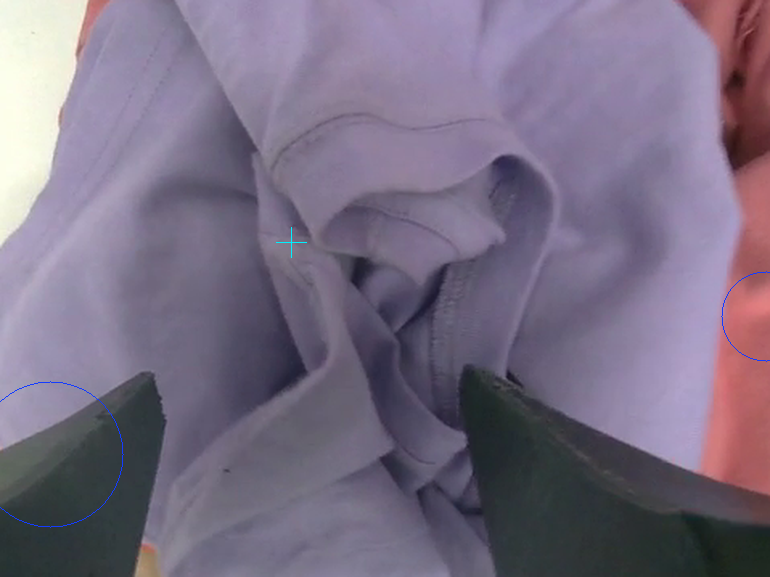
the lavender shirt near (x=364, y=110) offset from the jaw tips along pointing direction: 5.1 centimeters
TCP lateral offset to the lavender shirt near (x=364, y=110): 1.3 centimeters right
